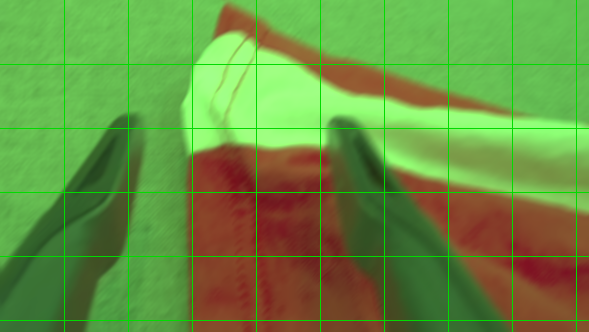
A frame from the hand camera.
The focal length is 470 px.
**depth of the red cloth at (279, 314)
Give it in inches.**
Approx. 4.8 in.

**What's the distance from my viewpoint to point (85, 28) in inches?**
Approx. 6.7 in.

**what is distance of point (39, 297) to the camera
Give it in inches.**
Approx. 2.5 in.

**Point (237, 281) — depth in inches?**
Approx. 4.8 in.

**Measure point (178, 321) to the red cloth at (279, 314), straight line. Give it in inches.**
Approx. 1.0 in.

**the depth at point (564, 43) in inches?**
Approx. 11.1 in.

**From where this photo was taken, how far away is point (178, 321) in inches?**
Approx. 4.8 in.

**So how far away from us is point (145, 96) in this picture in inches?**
Approx. 6.2 in.

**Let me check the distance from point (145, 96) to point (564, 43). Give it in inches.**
Approx. 9.7 in.

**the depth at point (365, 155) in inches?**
Approx. 3.7 in.

